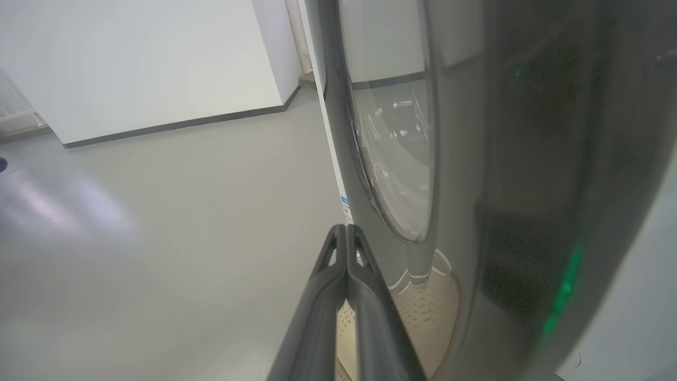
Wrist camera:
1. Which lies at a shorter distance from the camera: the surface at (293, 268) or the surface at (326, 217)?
The surface at (293, 268).
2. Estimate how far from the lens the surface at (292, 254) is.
77.9 centimeters.
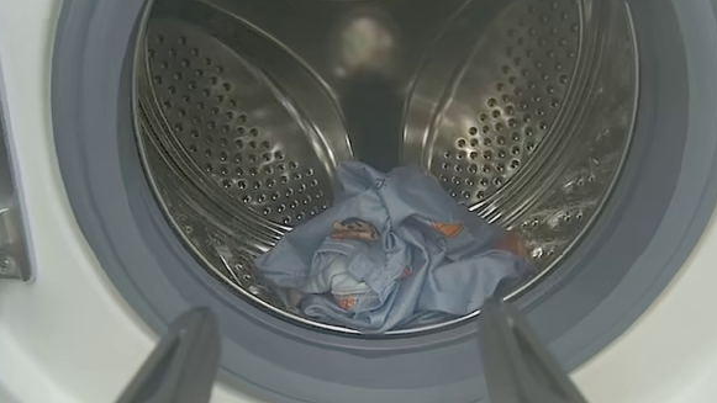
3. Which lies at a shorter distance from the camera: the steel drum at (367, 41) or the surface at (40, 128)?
The surface at (40, 128).
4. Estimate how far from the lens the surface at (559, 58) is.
61.3 centimeters.
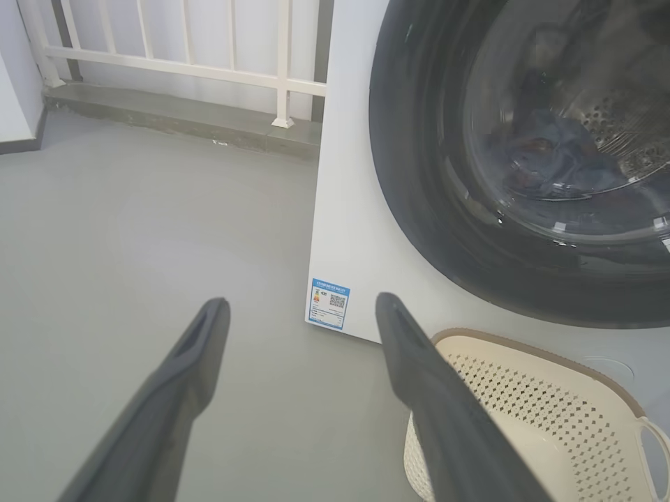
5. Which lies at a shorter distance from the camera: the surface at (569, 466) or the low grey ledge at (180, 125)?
The surface at (569, 466).
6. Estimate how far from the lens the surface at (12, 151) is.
115.1 centimeters.
